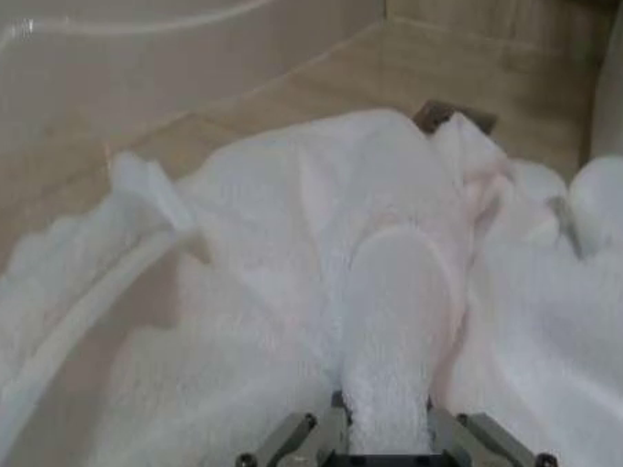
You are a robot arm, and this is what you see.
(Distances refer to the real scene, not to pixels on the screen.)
Prompt: How far is the spot at pixel (93, 75) from the spot at pixel (233, 11)? No need to be exact.
Response: approx. 18 centimeters

Prompt: Is the spot at pixel (93, 75) less than 30 centimeters away from where the picture was taken? (Y/N)
Response: N

Prompt: How far back from the lens is the spot at pixel (334, 84)? No need to be exact.
Response: approx. 69 centimeters

